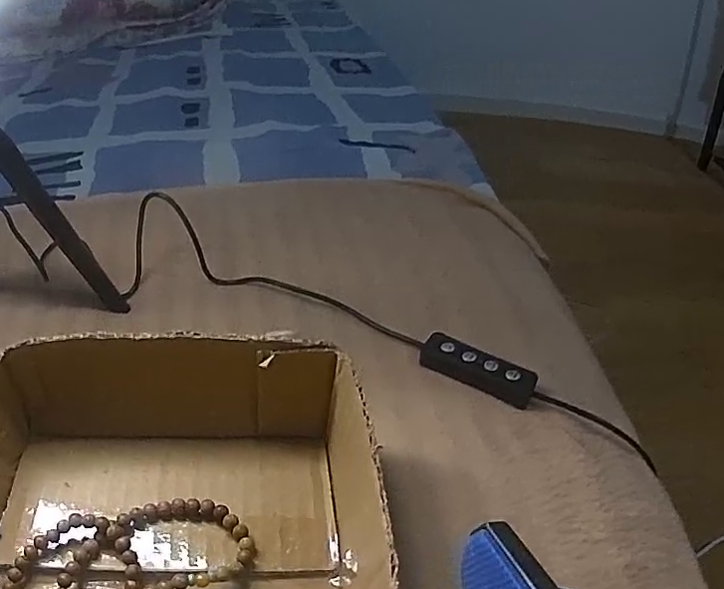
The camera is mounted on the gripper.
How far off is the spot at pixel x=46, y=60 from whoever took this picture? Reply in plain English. Somewhere near 881mm.
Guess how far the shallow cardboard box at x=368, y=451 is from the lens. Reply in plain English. It's 223mm away.
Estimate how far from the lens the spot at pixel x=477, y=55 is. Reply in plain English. Roughly 1606mm.
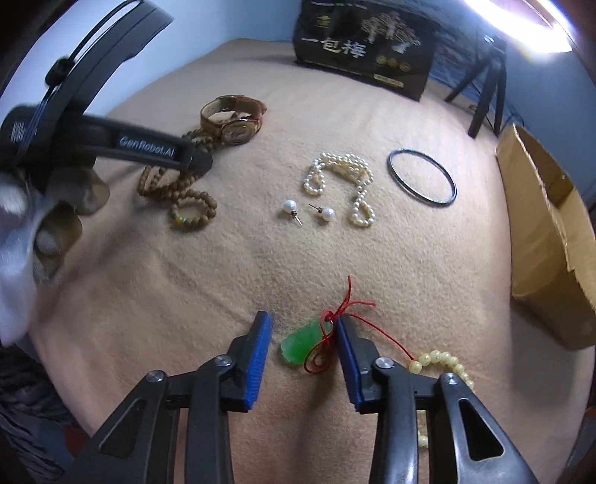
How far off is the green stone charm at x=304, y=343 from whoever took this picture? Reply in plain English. Somewhere near 115mm.
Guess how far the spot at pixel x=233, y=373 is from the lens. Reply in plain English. It's 72mm away.
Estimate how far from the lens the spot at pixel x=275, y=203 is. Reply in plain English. Roughly 153mm.
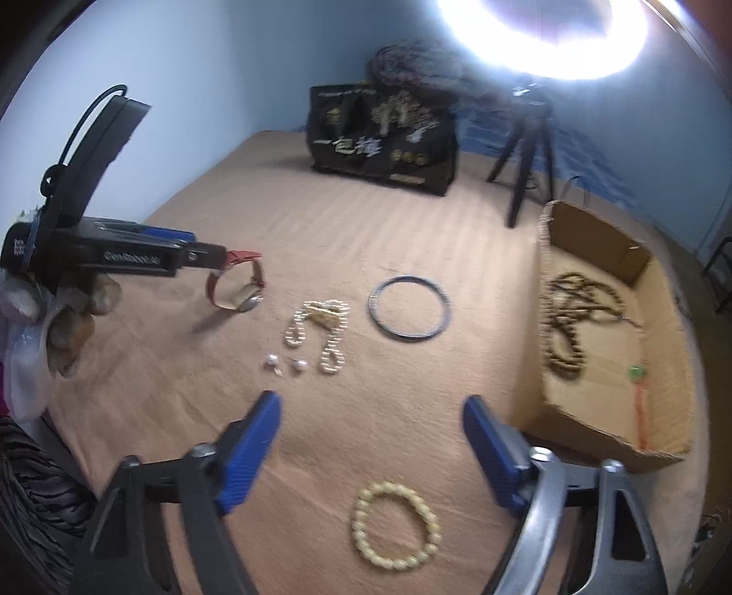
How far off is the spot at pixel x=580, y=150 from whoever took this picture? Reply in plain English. Somewhere near 660mm.
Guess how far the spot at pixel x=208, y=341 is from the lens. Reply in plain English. It's 233mm away.
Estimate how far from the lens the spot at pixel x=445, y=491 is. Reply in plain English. Roughly 155mm.
